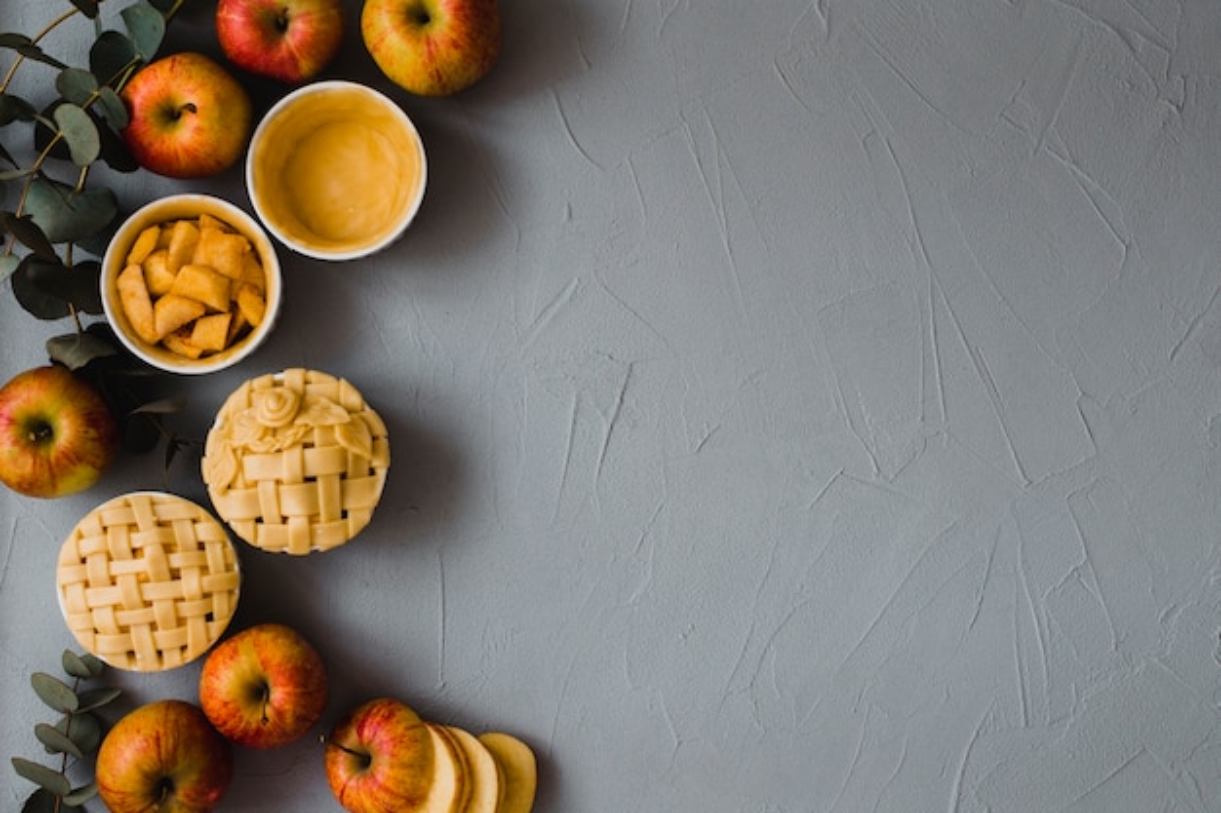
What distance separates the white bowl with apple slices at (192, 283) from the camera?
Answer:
103.9 centimetres.
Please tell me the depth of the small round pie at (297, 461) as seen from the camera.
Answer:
102.6 centimetres.
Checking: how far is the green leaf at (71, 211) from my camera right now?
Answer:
105.3 centimetres.
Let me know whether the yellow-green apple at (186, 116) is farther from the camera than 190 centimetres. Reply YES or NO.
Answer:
NO.
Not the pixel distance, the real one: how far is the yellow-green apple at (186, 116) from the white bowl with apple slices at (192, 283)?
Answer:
8.9 centimetres.
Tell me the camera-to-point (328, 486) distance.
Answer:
103.5 centimetres.
